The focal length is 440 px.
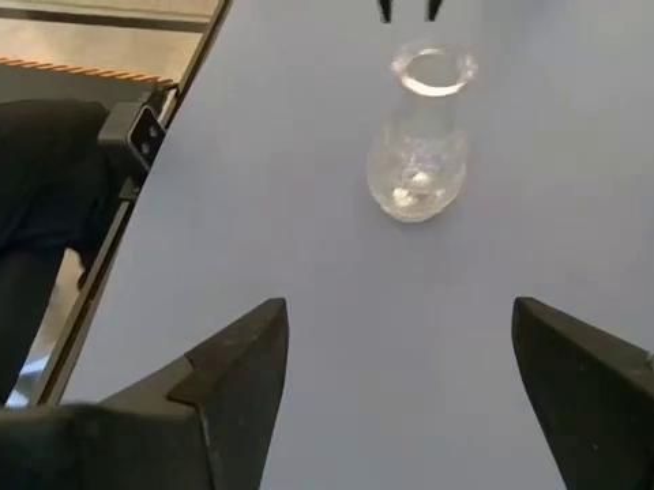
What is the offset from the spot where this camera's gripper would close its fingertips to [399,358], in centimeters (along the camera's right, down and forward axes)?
(3.3, 6.0, 19.4)

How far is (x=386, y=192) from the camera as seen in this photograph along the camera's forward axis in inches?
14.22

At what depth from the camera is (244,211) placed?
0.371m

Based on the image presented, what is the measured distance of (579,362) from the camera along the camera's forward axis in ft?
0.249

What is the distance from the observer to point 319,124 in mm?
413

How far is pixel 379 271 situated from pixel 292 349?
86 millimetres

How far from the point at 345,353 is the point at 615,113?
0.340 m

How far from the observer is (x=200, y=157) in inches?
15.80

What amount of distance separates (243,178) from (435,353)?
0.706ft

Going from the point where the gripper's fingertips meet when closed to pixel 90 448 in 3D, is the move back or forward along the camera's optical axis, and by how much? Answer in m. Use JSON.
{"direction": "back", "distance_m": 0.070}

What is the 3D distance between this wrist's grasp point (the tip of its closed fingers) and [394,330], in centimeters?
21.1

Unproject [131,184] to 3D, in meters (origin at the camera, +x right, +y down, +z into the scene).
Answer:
(-0.165, -0.052, 0.385)

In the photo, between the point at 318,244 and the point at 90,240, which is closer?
the point at 318,244

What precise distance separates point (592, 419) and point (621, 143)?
39.8 cm

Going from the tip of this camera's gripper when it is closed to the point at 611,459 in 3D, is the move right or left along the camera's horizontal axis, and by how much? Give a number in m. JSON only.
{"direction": "right", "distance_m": 0.028}

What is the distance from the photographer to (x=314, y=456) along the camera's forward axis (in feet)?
0.907

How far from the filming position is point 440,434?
0.276 m

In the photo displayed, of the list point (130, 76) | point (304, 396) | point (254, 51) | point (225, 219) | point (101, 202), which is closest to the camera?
point (304, 396)

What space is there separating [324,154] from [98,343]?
0.231 m

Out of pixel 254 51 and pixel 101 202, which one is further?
pixel 101 202

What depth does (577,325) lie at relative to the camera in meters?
0.084

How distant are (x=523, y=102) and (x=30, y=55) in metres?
2.126

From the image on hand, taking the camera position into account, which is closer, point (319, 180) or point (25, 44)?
point (319, 180)

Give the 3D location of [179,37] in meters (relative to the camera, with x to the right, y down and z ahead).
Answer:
(-0.615, -0.870, 1.878)

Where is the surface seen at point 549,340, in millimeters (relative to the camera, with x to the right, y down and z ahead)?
(44, 19, 85)

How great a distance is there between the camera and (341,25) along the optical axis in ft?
1.590

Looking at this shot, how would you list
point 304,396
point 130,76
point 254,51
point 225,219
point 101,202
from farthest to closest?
point 130,76 > point 101,202 > point 254,51 > point 225,219 > point 304,396
